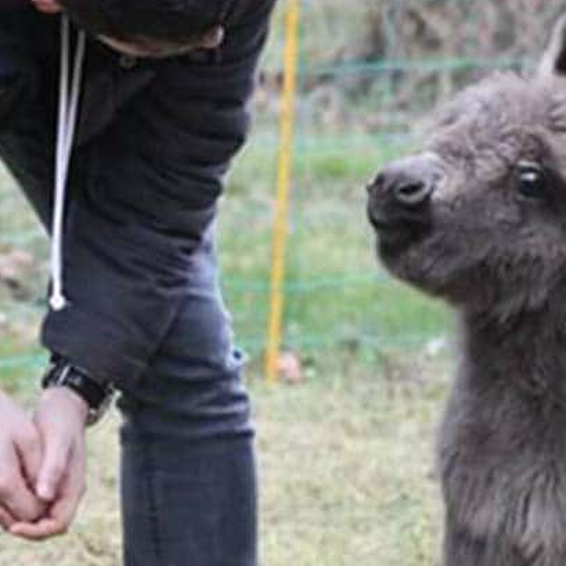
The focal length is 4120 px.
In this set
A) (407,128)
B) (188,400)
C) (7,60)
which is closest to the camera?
(7,60)

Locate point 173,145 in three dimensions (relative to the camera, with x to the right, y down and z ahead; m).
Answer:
(-0.15, -0.19, 5.71)

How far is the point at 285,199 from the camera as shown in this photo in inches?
415

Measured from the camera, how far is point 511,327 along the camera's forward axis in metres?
6.40

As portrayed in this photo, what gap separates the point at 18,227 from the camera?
11.6m

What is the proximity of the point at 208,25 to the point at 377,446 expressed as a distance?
16.4 ft

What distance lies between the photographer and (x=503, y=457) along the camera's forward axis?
6.45 meters

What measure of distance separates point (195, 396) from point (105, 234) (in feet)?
1.58

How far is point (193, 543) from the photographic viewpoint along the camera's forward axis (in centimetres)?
626

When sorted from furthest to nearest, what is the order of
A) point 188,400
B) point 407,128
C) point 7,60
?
point 407,128
point 188,400
point 7,60

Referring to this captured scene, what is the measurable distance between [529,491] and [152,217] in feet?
3.06

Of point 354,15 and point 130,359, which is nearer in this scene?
point 130,359

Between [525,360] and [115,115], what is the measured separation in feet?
3.29

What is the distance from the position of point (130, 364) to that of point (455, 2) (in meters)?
7.27

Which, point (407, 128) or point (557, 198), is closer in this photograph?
point (557, 198)

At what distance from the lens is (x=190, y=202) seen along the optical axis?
5833 millimetres

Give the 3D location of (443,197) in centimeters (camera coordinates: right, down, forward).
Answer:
(24, -13, 608)

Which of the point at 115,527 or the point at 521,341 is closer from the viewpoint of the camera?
the point at 521,341

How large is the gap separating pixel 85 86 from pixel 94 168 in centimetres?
35

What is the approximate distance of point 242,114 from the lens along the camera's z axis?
5769mm

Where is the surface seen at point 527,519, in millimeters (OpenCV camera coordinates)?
(380, 367, 6409)

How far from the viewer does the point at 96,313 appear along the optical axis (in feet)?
18.9

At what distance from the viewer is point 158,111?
5681mm
